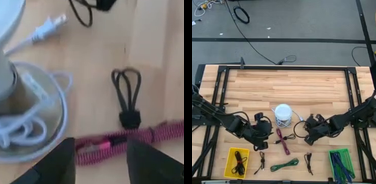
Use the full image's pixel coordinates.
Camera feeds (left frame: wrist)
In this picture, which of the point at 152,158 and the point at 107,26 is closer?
the point at 152,158

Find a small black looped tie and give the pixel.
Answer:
[127,94]

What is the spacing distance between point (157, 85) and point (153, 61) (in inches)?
1.33

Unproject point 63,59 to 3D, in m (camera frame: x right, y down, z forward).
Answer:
(-0.036, -0.041, 0.305)

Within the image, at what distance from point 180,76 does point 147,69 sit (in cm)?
3.9

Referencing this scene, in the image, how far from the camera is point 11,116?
0.682 feet

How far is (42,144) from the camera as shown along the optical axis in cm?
23.8

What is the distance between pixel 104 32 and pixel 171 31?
0.088 m

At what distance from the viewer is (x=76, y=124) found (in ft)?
0.860

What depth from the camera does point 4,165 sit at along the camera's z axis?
0.795 ft

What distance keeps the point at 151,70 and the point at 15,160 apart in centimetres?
18.5

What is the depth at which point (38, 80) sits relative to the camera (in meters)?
0.272

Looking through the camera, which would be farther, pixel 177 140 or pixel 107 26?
pixel 107 26

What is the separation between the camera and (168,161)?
0.080 m

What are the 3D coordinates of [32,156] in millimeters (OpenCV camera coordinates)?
(-60, 64, 234)

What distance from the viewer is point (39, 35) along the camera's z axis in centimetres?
30.8

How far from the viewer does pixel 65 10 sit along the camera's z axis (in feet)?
1.138

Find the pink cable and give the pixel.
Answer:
(161, 130)

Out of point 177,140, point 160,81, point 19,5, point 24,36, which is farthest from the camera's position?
point 24,36
